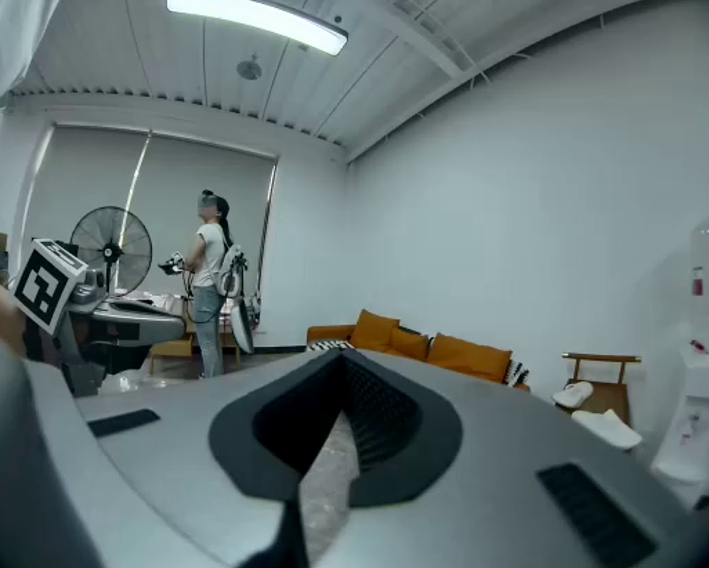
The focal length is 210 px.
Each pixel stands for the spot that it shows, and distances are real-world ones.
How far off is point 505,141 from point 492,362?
4.931 ft

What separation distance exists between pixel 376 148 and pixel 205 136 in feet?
7.571

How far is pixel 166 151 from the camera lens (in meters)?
1.762

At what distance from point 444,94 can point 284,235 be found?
244.5 centimetres

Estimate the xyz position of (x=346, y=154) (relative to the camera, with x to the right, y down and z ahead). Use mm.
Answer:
(-113, -2004, 2832)

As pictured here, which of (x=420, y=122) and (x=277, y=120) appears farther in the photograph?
(x=277, y=120)

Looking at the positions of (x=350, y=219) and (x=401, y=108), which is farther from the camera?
(x=350, y=219)

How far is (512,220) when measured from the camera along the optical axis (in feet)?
3.823

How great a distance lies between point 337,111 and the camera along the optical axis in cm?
196.6

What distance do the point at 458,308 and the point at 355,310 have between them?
136.9 cm

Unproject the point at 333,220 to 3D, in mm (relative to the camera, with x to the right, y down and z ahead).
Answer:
(-303, -934, 2954)

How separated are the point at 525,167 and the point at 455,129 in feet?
2.596

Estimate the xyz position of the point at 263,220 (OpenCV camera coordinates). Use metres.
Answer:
(-1.241, -0.840, 2.578)

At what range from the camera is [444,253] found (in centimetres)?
163.4

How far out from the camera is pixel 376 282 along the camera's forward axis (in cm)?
234.7

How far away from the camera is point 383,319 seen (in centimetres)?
203.0

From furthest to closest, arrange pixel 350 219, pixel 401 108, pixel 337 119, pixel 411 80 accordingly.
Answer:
pixel 350 219
pixel 337 119
pixel 401 108
pixel 411 80

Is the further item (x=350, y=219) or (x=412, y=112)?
(x=350, y=219)

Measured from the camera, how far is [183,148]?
186.7 cm

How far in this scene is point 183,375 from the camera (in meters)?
1.535

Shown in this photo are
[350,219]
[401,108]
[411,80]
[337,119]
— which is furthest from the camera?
[350,219]

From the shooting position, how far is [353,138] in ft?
8.357

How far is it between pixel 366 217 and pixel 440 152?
1197 millimetres
